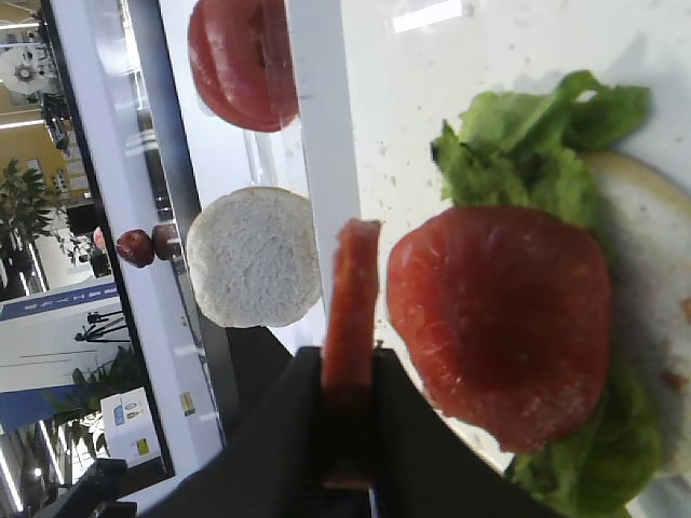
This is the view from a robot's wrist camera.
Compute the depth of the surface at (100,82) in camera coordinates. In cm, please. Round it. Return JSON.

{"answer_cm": 132}

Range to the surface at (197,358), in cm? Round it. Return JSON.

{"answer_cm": 152}

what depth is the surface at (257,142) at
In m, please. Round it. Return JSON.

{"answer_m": 0.41}

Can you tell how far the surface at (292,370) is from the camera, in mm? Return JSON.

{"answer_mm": 103}

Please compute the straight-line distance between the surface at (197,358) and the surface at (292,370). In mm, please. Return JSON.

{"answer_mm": 1508}

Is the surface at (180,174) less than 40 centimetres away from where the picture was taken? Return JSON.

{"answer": false}

